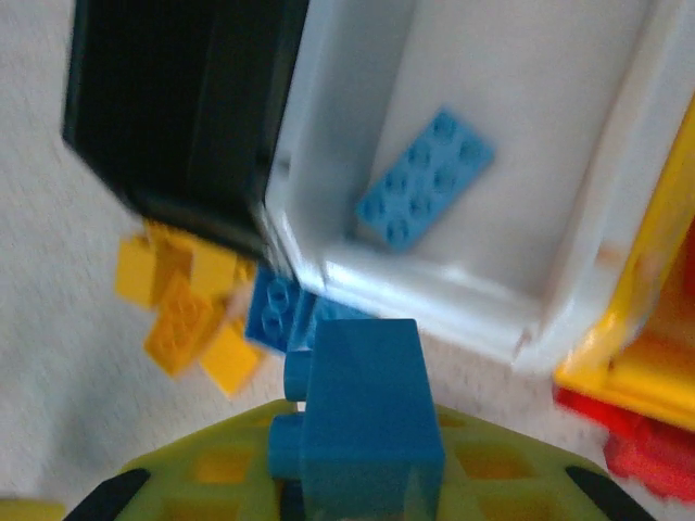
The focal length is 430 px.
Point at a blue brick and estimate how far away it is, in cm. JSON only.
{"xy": [276, 293], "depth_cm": 23.6}
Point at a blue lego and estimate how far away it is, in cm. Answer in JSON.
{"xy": [447, 157], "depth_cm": 19.6}
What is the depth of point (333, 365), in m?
0.077
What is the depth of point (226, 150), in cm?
25.9
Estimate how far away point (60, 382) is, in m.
0.353
